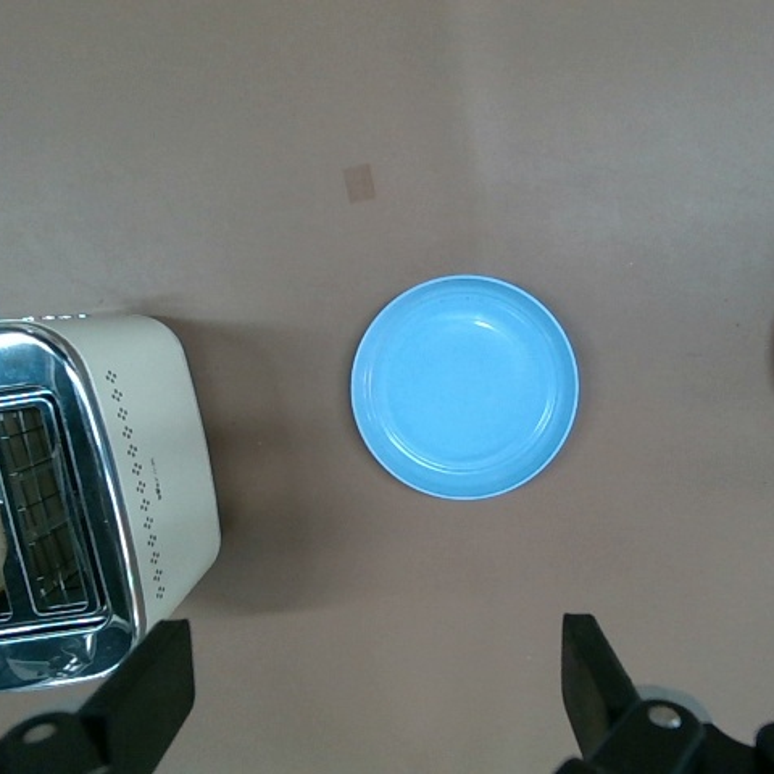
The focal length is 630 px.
[request] Which side of the toaster do I nudge, right or left, so it ends up closer to the middle of the image?
[reply] Left
[request] Does the right half of the photo contain less or more of the toaster than the left half?
[reply] Less
